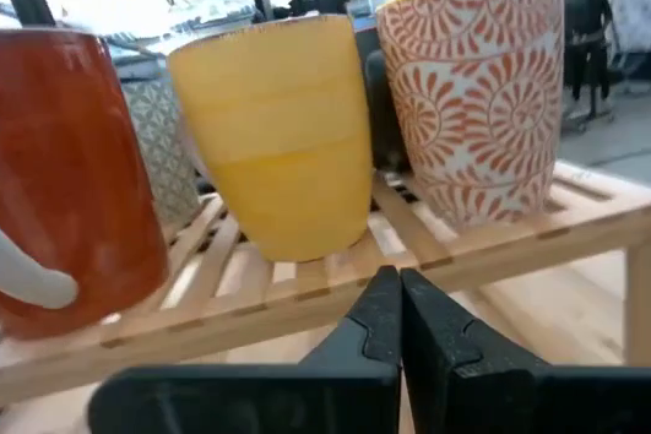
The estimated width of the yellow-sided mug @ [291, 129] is 7.9cm.
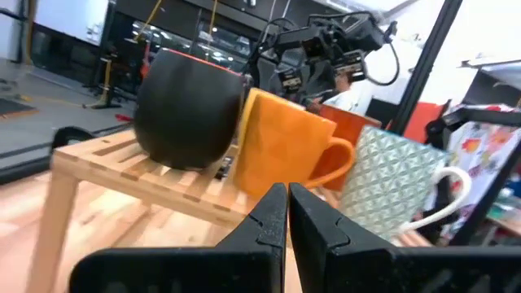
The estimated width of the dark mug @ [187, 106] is 10.0cm.
